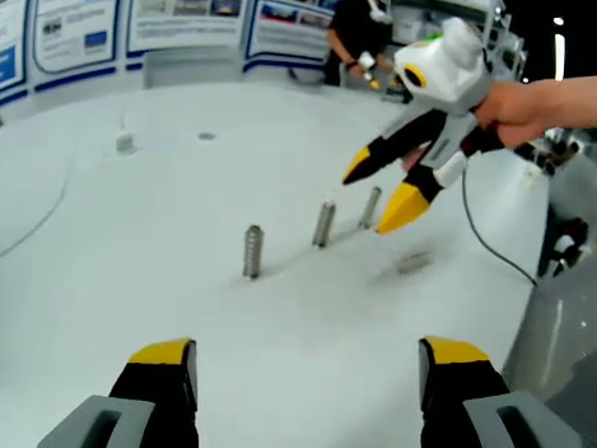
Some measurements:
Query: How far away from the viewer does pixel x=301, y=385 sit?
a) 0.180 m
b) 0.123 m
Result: a
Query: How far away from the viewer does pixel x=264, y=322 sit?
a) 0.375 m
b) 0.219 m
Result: b
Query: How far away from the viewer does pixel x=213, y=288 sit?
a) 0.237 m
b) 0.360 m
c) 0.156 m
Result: a
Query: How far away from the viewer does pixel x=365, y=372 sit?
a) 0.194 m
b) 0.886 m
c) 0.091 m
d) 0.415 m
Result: a
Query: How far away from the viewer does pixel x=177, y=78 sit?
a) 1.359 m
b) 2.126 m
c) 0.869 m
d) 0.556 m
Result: c
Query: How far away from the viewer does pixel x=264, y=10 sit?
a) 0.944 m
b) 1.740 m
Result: b
